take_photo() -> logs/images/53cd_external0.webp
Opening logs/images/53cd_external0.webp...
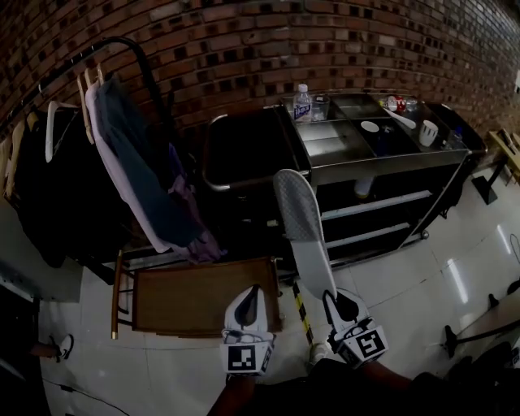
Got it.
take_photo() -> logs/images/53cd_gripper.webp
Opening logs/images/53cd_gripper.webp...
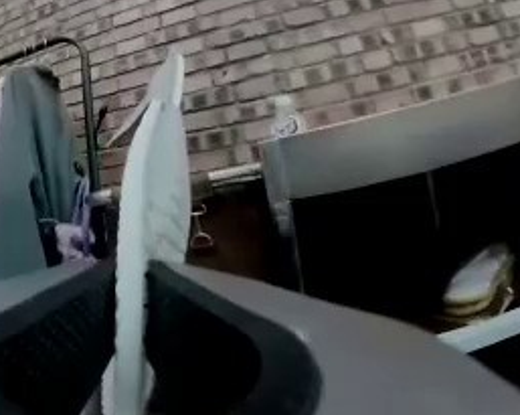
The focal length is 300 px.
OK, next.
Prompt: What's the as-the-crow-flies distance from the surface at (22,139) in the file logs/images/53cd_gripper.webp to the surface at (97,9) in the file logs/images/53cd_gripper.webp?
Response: About 68.3 cm

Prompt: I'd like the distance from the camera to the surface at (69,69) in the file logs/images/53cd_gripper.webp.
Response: About 83.8 cm

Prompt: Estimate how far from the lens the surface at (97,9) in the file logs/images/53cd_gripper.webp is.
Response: About 81.5 cm

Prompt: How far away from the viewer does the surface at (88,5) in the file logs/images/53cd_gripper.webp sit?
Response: About 81.5 cm

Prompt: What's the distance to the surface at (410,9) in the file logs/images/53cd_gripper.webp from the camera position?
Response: About 81.5 cm

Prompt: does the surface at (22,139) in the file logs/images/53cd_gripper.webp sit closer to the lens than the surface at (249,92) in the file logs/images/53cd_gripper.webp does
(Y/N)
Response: Y

